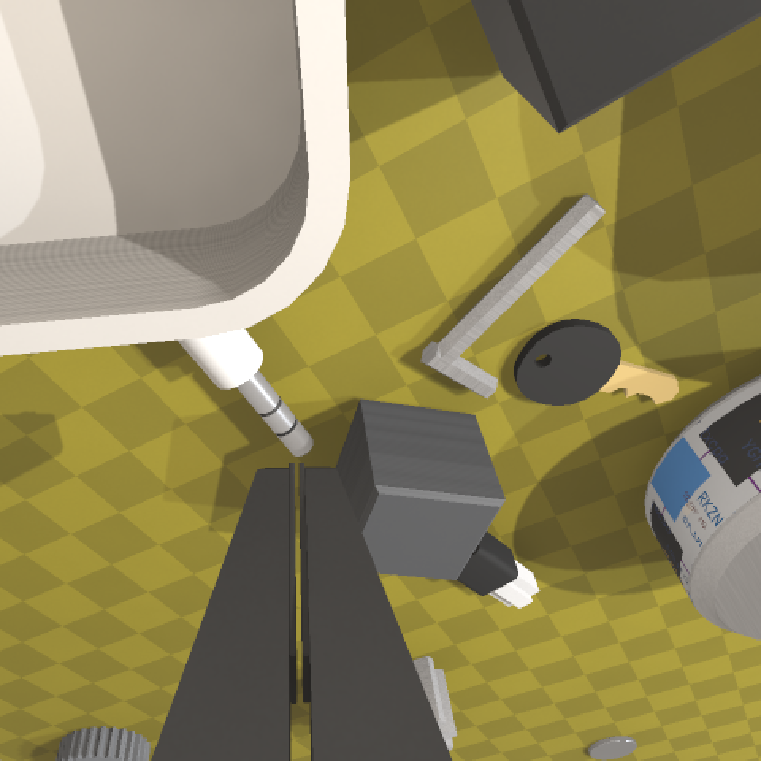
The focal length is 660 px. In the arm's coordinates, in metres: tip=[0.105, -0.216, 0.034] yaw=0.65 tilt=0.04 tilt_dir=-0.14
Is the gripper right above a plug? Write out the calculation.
Plug: pixel (240, 370)
Spot straight below the gripper: (289, 319)
Gap right in the image ~ -0.011 m
Gap up in the image ~ -0.004 m
Image right, in the arm's axes = (cos(yaw), sin(yaw)) = (cos(0.65), sin(0.65)) = (0.796, 0.605)
Image up, in the arm's axes = (-sin(yaw), cos(yaw)) = (-0.605, 0.796)
Move = gap right * image right + gap up * image up = -0.011 * (0.796, 0.605) + (-0.004) * (-0.605, 0.796) = (-0.006, -0.010) m
New position = tip + move = (0.105, -0.216) + (-0.006, -0.010) = (0.099, -0.226) m
Length of the move = sqrt((-0.006)**2 + (-0.010)**2) = 0.012 m
Lined up (within 0.02 m)? 0.012 < 0.02, so yes
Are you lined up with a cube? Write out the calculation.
Cube: pixel (419, 487)
Spot straight below the gripper: (289, 319)
Gap right in the image ~ 0.027 m
Gap up in the image ~ -0.026 m
Image right, in the arm's axes = (cos(yaw), sin(yaw)) = (cos(0.65), sin(0.65)) = (0.796, 0.605)
Image up, in the arm's axes = (-sin(yaw), cos(yaw)) = (-0.605, 0.796)
Move = gap right * image right + gap up * image up = 0.027 * (0.796, 0.605) + (-0.026) * (-0.605, 0.796) = (0.037, -0.004) m
New position = tip + move = (0.105, -0.216) + (0.037, -0.004) = (0.142, -0.220) m
Length of the move = sqrt(0.037**2 + (-0.004)**2) = 0.037 m
Lined up (within 0.02 m)? 0.037 >= 0.02, so no
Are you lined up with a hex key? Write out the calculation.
Hex key: pixel (504, 295)
Spot straight below the gripper: (289, 319)
Gap right in the image ~ 0.046 m
Gap up in the image ~ 0.008 m
Image right, in the arm's axes = (cos(yaw), sin(yaw)) = (cos(0.65), sin(0.65)) = (0.796, 0.605)
Image up, in the arm's axes = (-sin(yaw), cos(yaw)) = (-0.605, 0.796)
Move = gap right * image right + gap up * image up = 0.046 * (0.796, 0.605) + 0.008 * (-0.605, 0.796) = (0.032, 0.034) m
New position = tip + move = (0.105, -0.216) + (0.032, 0.034) = (0.137, -0.182) m
Length of the move = sqrt(0.032**2 + 0.034**2) = 0.047 m
Lined up (within 0.02 m)? 0.047 >= 0.02, so no
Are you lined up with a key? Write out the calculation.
Key: pixel (584, 367)
Spot straight below the gripper: (289, 319)
Gap right in the image ~ 0.071 m
Gap up in the image ~ -0.015 m
Image right, in the arm's axes = (cos(yaw), sin(yaw)) = (cos(0.65), sin(0.65)) = (0.796, 0.605)
Image up, in the arm's axes = (-sin(yaw), cos(yaw)) = (-0.605, 0.796)
Move = gap right * image right + gap up * image up = 0.071 * (0.796, 0.605) + (-0.015) * (-0.605, 0.796) = (0.066, 0.031) m
New position = tip + move = (0.105, -0.216) + (0.066, 0.031) = (0.171, -0.185) m
Length of the move = sqrt(0.066**2 + 0.031**2) = 0.073 m
Lined up (within 0.02 m)? 0.073 >= 0.02, so no
